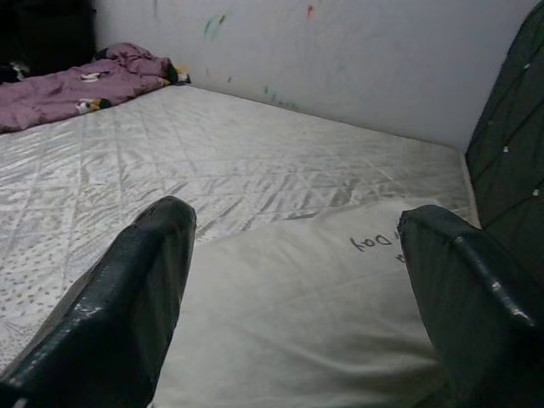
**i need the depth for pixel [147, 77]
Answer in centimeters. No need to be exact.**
150 cm.

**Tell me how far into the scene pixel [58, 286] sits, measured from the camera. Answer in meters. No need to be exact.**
0.56 m.

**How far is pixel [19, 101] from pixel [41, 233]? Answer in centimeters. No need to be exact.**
76 cm.

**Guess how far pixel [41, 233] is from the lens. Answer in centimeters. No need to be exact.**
66 cm.

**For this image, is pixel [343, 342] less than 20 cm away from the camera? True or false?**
False.

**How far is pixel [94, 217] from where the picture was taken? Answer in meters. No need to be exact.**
0.71 m.

